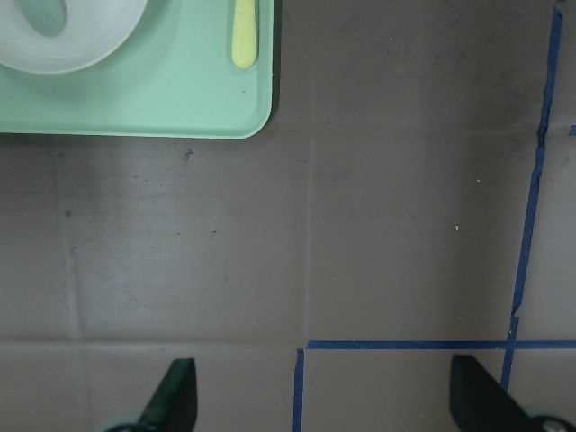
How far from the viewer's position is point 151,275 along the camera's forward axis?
43.9cm

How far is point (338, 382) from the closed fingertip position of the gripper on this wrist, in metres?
0.34

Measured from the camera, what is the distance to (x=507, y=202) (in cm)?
43.1

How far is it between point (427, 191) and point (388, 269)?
0.09m

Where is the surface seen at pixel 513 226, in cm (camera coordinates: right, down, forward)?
(23.5, 0.9, 43.7)

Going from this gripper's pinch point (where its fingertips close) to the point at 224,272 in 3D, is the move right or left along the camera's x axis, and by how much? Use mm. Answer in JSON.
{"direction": "left", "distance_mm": 80}

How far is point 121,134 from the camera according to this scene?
0.40 metres

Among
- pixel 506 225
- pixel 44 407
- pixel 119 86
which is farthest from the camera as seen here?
pixel 44 407

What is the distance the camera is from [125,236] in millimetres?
429

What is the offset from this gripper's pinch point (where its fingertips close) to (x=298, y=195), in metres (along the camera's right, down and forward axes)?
(-0.003, -0.080, 0.264)

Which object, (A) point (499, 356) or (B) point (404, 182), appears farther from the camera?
(A) point (499, 356)

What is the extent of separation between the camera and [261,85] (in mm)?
397

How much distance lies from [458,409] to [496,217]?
341 mm

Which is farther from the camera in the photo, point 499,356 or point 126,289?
point 499,356

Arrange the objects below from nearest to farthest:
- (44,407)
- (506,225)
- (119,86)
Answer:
(119,86) → (506,225) → (44,407)

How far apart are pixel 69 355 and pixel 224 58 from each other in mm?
357

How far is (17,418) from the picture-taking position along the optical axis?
47.4cm

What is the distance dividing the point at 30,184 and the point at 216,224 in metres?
0.19

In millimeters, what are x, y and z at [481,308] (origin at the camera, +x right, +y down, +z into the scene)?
(212, 100, 458)

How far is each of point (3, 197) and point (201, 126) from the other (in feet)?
0.70

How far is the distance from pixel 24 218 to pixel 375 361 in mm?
402

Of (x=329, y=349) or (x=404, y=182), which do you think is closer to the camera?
(x=404, y=182)

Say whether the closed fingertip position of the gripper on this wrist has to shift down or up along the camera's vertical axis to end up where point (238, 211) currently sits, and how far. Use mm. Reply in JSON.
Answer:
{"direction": "up", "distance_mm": 63}

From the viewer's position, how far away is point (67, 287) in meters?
0.44

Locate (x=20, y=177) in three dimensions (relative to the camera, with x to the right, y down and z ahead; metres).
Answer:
(-0.266, -0.039, 0.412)

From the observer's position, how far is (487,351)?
0.47m

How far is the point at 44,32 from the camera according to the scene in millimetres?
380
